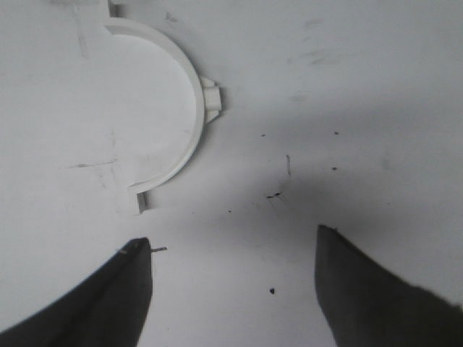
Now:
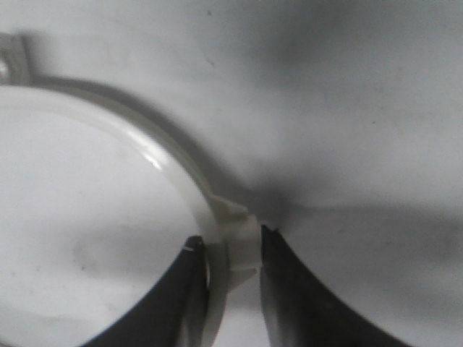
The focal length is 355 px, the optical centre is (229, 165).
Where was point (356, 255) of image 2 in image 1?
[12, 87]
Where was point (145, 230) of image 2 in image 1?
out of view
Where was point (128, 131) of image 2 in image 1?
out of view
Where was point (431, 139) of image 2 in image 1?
[26, 17]
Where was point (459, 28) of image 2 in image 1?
out of view
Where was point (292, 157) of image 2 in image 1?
out of view
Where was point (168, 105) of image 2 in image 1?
out of view
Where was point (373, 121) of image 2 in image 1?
out of view
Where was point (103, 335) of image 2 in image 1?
on the gripper
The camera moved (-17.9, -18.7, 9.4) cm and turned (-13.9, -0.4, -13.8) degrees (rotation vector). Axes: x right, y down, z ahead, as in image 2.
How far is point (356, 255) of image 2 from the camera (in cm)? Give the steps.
Same point in image 1: (12, 87)
Lens distortion: small
Corrected for the turn = (12, 87) rotated by (13.9, 0.4, 13.8) degrees = (30, -66)
Disparity in x = 30 - 356 = -326 px
Pixels from centre = 30 - 229 = -199 px
Depth = (focal length * move right - pixels from centre * move ahead) / disparity = (355 * (-17.9) - (-199) * 9.4) / (-326) = (-6354.5 - (-1870.6)) / (-326) = -4483.9 / (-326) = 13.8 cm
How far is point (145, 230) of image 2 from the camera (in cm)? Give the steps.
Same point in image 1: out of view, so can't triangulate
Estimated depth ≈ 13.7 cm
